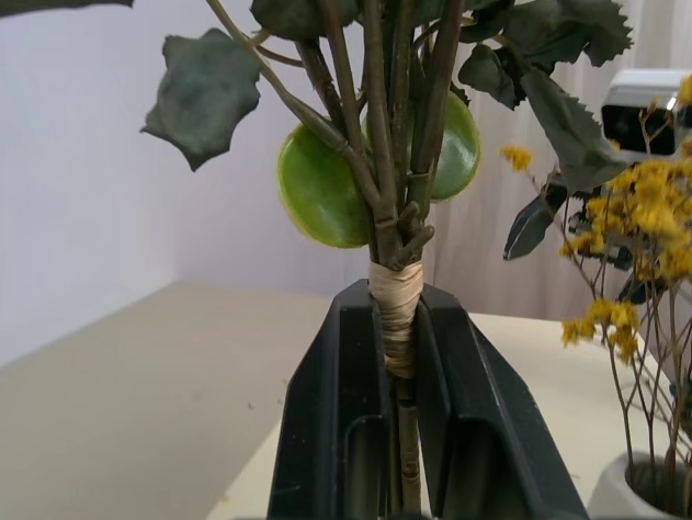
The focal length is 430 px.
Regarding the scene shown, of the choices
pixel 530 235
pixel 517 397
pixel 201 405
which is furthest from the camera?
pixel 201 405

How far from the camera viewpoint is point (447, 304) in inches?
3.26

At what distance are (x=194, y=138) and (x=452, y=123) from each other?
49 mm

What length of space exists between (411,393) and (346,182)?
43 millimetres

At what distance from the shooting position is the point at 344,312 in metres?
0.080

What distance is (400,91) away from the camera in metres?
0.075

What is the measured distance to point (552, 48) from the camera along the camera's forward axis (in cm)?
8.8

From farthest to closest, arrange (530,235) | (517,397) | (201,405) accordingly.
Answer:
(201,405), (530,235), (517,397)

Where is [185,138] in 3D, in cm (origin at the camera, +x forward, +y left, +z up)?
(7.7, 2.9, 2.2)

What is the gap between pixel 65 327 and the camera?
1.919 ft

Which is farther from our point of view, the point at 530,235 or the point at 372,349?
the point at 530,235

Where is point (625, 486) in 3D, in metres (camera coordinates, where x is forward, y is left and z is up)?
(0.190, -0.125, -0.102)

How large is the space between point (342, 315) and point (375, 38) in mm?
48

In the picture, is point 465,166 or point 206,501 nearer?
point 465,166

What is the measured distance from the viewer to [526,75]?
0.285 feet

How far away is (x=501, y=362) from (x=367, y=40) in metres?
0.057

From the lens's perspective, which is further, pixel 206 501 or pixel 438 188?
pixel 206 501

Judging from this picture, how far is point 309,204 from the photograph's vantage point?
0.270ft

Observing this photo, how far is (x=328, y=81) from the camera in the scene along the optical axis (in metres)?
0.078

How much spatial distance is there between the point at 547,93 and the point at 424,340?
57 mm

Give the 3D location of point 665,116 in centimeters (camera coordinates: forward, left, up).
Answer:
(24.3, -18.3, 8.2)

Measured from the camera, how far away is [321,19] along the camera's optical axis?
72 mm

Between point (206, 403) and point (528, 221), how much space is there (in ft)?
1.216
